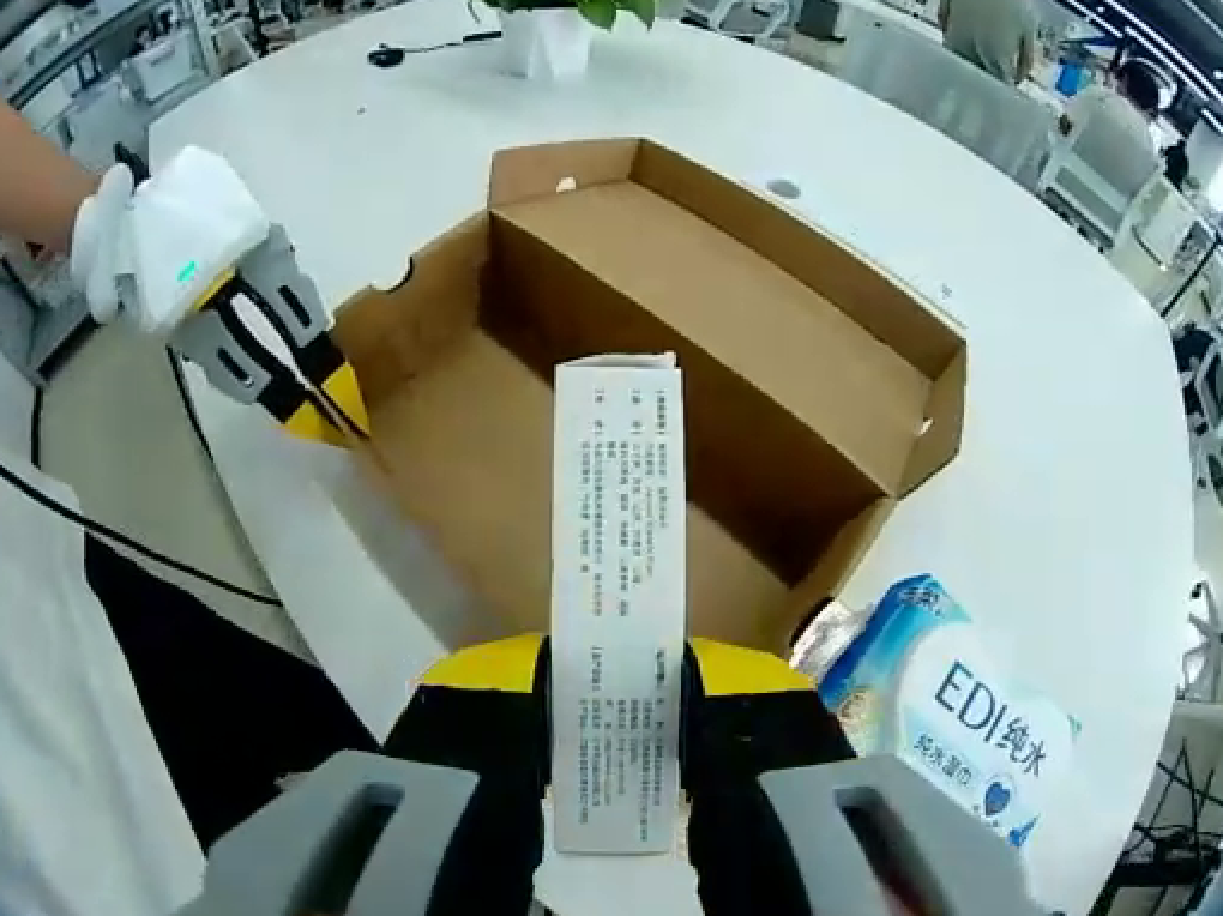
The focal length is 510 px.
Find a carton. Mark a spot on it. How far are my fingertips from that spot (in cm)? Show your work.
Where the fingertips would meet: at (640, 623), depth ≈ 12.8 cm
Carton: at (615, 636), depth ≈ 9.6 cm
Forward = object depth - fingertip depth = 9.6 - 12.8 = -3.2 cm
Right of the fingertips ≈ -0.8 cm
Down from the fingertips ≈ -1.1 cm
Total distance = sqrt(forward^2 + right^2 + down^2) = sqrt((-3.2)^2 + (-0.8)^2 + (-1.1)^2) = 3.5 cm
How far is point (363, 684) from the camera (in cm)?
23.6
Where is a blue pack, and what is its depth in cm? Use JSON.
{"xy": [948, 722], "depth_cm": 12.3}
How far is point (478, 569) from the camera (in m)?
0.27
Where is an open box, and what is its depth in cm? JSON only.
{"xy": [749, 346], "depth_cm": 25.9}
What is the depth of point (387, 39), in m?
0.91
